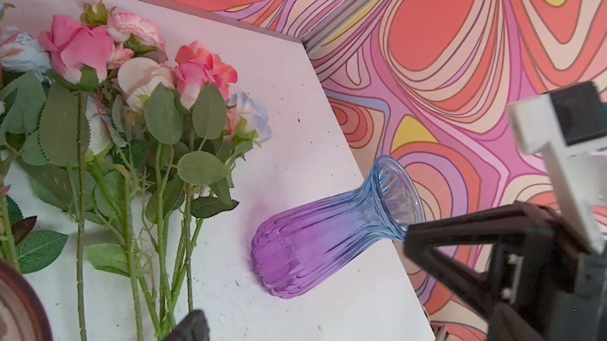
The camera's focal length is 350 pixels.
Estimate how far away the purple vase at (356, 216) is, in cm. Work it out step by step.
True size: about 22.6 cm
Edges: (256, 272), (414, 185)
Apparent size = sqrt((414 - 256)^2 + (272 - 185)^2) = 180 px
Distance from the camera = focal length * true size / apparent size = 350 * 22.6 / 180 = 43.9 cm
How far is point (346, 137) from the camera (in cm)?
91.8
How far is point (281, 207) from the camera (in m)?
0.56
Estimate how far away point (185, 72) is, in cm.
39.5
